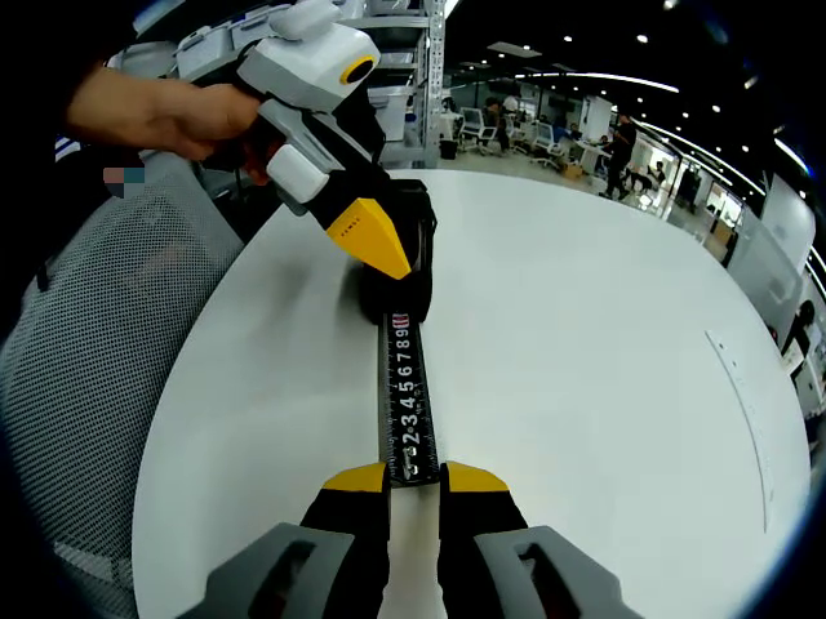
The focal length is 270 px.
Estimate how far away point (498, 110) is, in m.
3.262
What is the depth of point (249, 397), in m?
0.145
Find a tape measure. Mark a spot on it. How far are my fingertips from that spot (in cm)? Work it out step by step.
Where the fingertips would meet: pixel (425, 452), depth: about 12.5 cm
Tape measure: pixel (408, 439), depth: about 11.9 cm
Ahead = object depth - fingertip depth = 11.9 - 12.5 = -0.6 cm
Right of the fingertips: about -0.8 cm
Down from the fingertips: about -1.0 cm
Straight-line distance = sqrt(ahead^2 + right^2 + down^2) = sqrt((-0.6)^2 + (-0.8)^2 + (-1.0)^2) = 1.4 cm
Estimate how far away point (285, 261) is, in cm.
24.5
